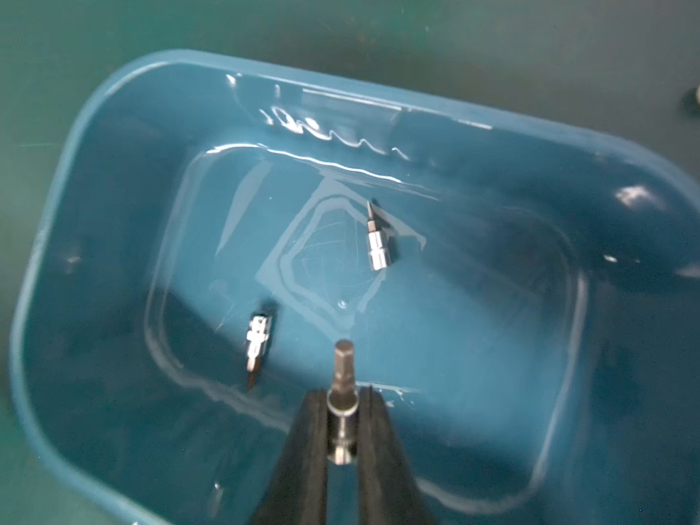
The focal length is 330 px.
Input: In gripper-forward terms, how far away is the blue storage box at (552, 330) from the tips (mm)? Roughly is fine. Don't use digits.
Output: sixty-two millimetres
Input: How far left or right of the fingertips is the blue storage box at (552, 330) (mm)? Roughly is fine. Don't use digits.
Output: right one hundred two millimetres
